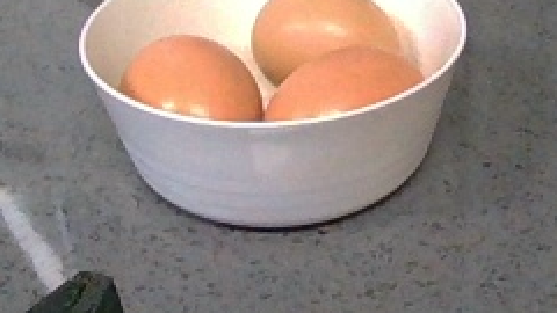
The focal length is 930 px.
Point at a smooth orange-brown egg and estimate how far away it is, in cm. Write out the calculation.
Pixel: (184, 73)
Opposite edges: (132, 63), (259, 89)
Size in the image = sqrt((259 - 132)**2 + (89 - 63)**2) = 130 px
Physical size ~ 3.9 cm
Distance = focal length * physical size / size in the image = 930 * 3.9 / 130 = 27.9 cm
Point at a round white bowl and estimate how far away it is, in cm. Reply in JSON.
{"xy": [247, 175], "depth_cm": 25.3}
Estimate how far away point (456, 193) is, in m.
0.294
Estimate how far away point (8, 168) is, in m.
0.301
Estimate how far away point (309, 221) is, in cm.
27.1
